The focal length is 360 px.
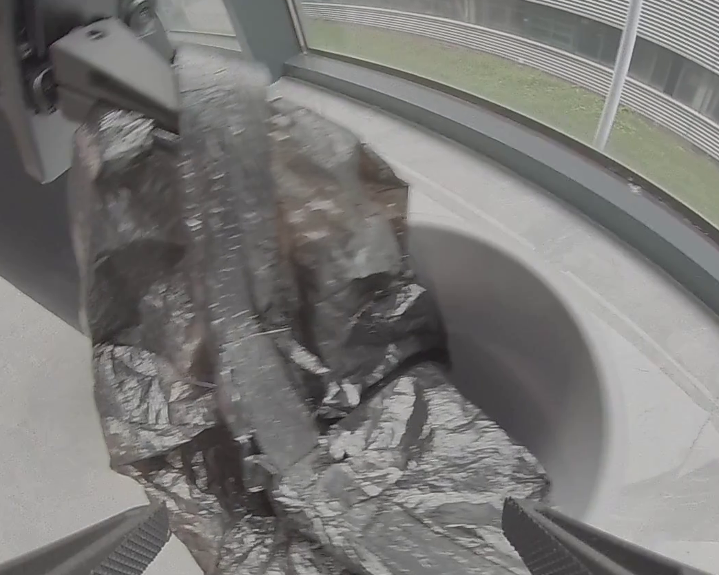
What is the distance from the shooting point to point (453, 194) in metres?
0.533

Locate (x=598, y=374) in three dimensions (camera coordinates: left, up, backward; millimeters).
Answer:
(-128, -43, -166)

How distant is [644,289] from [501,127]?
332mm

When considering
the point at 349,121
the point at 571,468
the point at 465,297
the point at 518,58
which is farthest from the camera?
the point at 349,121

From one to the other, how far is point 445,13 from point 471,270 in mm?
562

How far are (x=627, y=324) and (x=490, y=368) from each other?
0.842 ft

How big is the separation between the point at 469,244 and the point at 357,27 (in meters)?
0.744

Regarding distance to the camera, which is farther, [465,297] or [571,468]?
[465,297]

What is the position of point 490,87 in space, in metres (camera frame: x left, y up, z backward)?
(-0.231, 0.351, -0.572)

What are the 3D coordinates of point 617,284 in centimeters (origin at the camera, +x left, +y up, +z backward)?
(-33.0, 1.0, -40.3)

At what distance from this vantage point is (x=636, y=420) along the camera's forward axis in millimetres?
315

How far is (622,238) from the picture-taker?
17.23 inches

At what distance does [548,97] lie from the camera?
19.62 inches

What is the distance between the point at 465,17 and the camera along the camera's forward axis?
51.3 cm

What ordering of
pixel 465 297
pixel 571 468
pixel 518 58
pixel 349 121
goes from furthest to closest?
pixel 349 121
pixel 518 58
pixel 465 297
pixel 571 468

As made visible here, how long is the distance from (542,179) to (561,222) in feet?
0.260

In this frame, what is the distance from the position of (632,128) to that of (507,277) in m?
0.426

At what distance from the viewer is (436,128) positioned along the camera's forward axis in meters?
0.625

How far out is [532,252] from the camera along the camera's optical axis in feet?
1.505

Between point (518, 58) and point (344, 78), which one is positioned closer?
point (518, 58)

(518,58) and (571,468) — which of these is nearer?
(571,468)

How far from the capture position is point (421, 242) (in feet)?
0.726

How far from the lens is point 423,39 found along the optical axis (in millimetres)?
605
